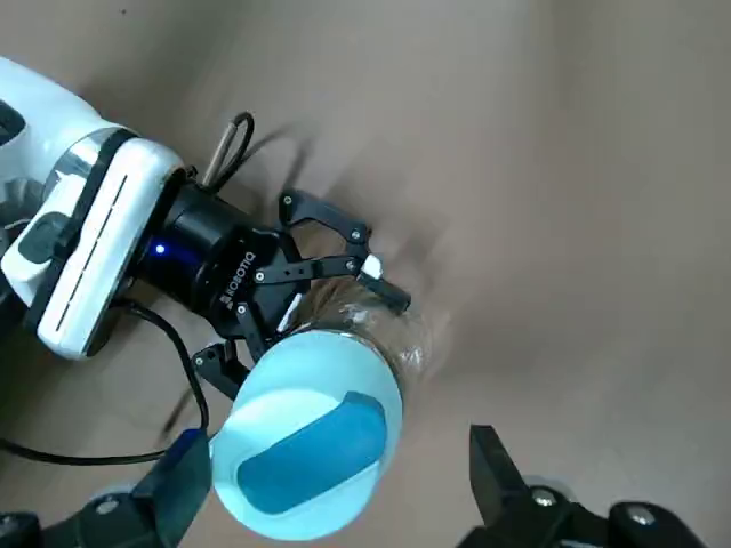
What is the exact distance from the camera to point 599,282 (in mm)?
323

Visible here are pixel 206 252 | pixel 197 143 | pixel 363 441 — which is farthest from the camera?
pixel 197 143

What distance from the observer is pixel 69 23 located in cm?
37.5

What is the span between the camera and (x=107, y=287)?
0.220 m

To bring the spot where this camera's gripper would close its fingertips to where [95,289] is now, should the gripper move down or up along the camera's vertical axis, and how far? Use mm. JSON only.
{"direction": "up", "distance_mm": 48}

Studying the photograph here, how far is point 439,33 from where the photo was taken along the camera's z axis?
0.333m

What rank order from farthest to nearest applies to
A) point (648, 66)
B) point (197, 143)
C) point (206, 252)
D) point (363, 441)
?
point (197, 143) → point (648, 66) → point (206, 252) → point (363, 441)

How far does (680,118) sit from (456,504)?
0.329 meters

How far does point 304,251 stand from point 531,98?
0.206m

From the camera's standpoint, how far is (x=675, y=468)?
12.58 inches

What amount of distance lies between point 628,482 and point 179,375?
1.185 feet

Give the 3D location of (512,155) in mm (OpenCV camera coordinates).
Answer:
(108, -90, 329)

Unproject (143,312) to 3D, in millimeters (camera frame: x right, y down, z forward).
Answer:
(-140, 23, 275)

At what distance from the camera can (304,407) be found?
14.3cm

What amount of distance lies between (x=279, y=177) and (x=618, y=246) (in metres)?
0.262

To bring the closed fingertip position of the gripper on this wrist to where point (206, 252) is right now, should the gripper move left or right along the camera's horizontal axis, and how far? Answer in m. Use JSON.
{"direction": "left", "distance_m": 0.091}

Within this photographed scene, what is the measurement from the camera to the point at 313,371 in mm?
155

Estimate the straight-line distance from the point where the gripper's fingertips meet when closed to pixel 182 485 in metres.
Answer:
0.055

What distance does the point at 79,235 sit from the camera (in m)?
0.215

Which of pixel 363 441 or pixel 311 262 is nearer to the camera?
pixel 363 441

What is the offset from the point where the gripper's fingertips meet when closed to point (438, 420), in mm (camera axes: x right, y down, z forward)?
(64, 58, 187)

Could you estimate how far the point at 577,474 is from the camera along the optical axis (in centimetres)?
32.9

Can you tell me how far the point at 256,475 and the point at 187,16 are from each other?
0.370 m

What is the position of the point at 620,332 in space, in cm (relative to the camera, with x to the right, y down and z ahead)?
(18.6, 4.2, 32.2)

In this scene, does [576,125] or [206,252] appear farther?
[576,125]

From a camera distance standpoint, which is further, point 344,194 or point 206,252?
point 344,194
